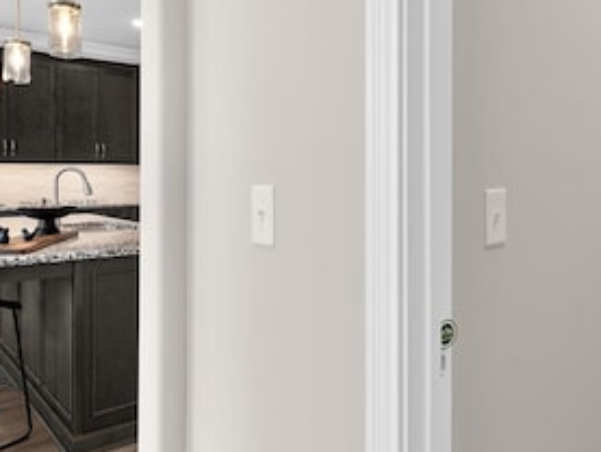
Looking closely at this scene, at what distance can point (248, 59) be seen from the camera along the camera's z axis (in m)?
1.25

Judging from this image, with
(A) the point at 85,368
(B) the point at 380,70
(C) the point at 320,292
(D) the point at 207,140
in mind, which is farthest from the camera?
(A) the point at 85,368

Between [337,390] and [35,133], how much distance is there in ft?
19.2

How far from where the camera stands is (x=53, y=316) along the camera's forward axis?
2944 mm

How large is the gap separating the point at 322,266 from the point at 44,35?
235 inches

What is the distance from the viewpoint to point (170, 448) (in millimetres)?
1540

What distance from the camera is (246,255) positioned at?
1.30m

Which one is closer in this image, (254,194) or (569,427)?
(254,194)

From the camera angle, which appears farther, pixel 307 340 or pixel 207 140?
pixel 207 140

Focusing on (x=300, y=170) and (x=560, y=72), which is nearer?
(x=300, y=170)

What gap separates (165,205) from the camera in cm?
147

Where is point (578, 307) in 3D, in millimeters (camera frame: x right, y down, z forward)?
(759, 215, 1595)

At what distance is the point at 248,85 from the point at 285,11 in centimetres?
19

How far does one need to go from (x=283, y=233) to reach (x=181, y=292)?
45 cm

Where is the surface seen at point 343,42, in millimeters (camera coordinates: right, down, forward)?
(79, -335, 1024)

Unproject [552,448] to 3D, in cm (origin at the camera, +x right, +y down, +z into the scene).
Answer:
(64, 56, 151)

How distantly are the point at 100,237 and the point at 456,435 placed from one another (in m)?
2.34

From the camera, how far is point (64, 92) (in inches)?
246

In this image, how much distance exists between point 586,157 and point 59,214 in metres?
2.52

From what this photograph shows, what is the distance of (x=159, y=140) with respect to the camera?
57.1 inches

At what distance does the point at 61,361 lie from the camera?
2.86 metres

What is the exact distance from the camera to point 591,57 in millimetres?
1589

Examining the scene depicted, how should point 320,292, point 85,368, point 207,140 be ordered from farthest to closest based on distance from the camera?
1. point 85,368
2. point 207,140
3. point 320,292
